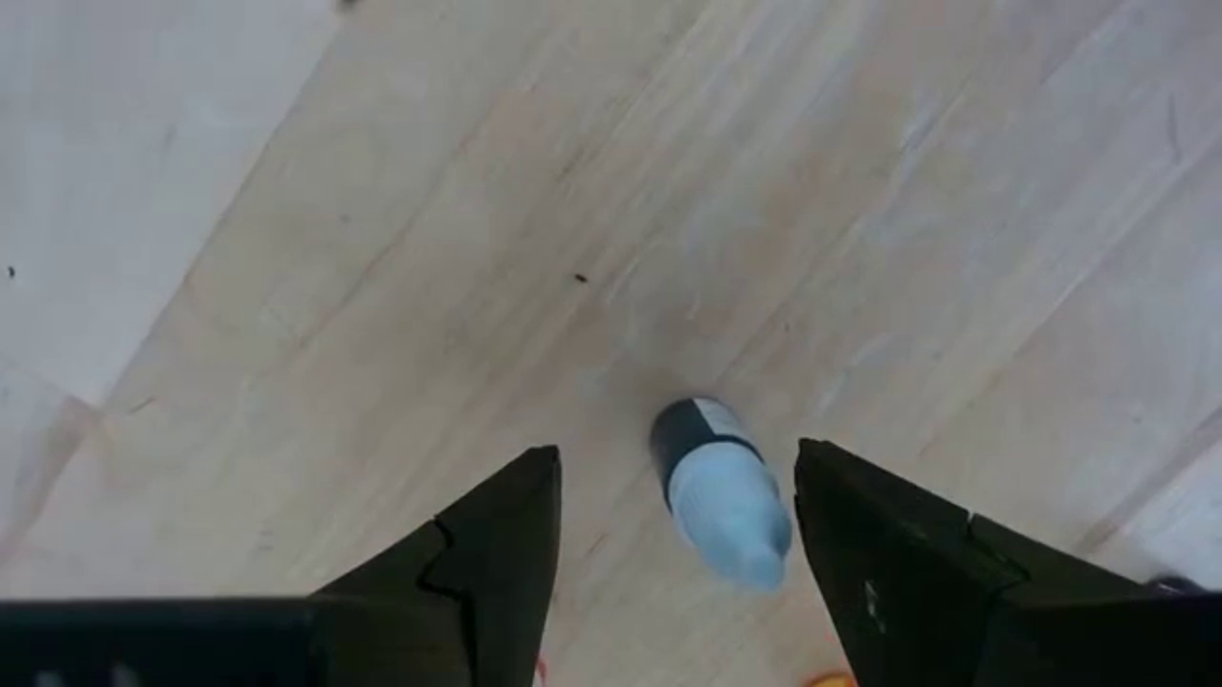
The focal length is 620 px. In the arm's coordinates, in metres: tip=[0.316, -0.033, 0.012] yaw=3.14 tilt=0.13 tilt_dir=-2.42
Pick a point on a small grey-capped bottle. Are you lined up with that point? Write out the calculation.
Small grey-capped bottle: pixel (718, 485)
Where the gripper would land: (673, 457)
Gap right in the picture ≈ 0.005 m
Gap up in the picture ≈ 0.001 m
Picture right, in the arm's axes = (cos(yaw), sin(yaw)) = (cos(3.14), sin(3.14)) = (-1.000, 0.002)
Picture up, in the arm's axes = (-sin(yaw), cos(yaw)) = (-0.002, -1.000)
Move = gap right · picture right + gap up · picture up = 0.005 · (-1.000, 0.002) + 0.001 · (-0.002, -1.000) = (-0.005, -0.001) m
New position = tip + move = (0.316, -0.033) + (-0.005, -0.001) = (0.311, -0.034) m
Length of the move = √((-0.005)² + (-0.001)²) = 0.005 m
Lined up (within 0.02 m)? 0.005 < 0.02, so yes
